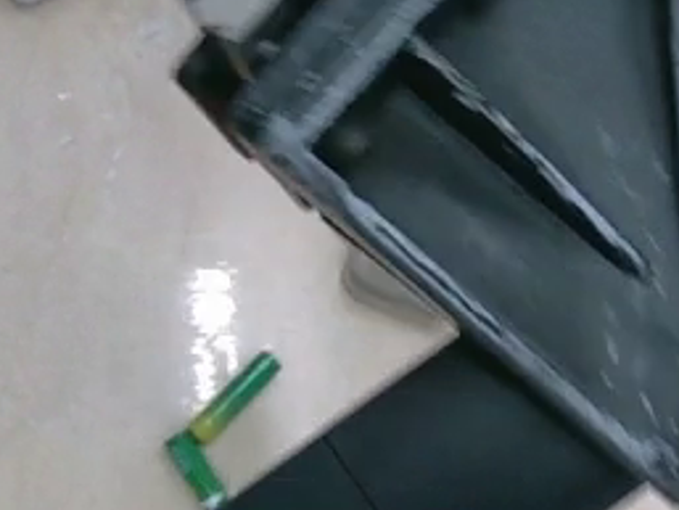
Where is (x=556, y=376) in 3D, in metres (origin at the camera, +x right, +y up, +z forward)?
(0.031, -0.017, 0.148)

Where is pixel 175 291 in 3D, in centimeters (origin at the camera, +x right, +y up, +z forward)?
(-6.1, -1.5, 42.0)

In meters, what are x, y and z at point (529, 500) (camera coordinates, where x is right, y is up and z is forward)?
(0.029, -0.037, 0.155)

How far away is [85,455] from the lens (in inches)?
15.17

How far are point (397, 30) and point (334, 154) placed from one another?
0.018 metres

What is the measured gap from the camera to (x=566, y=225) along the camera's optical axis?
0.497 ft

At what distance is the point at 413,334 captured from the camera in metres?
0.438

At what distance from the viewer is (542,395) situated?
14.9cm

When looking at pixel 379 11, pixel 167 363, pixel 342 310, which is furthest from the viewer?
pixel 342 310

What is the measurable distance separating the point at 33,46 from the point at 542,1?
0.331 metres

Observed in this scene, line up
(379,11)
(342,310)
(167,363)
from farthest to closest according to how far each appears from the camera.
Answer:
1. (342,310)
2. (167,363)
3. (379,11)

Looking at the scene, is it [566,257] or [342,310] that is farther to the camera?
[342,310]

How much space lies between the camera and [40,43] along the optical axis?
0.449m

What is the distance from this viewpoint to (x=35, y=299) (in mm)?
405

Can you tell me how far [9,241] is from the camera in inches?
16.23

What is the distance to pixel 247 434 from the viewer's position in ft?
1.320

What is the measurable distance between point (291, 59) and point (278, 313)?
0.291 m

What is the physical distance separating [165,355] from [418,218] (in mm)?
273

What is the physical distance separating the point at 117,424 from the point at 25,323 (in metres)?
0.048

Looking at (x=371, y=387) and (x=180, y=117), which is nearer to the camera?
(x=371, y=387)

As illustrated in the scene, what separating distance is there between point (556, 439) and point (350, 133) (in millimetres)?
54

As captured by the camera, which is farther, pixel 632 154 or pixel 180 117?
pixel 180 117

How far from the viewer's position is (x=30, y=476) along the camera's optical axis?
0.378 meters
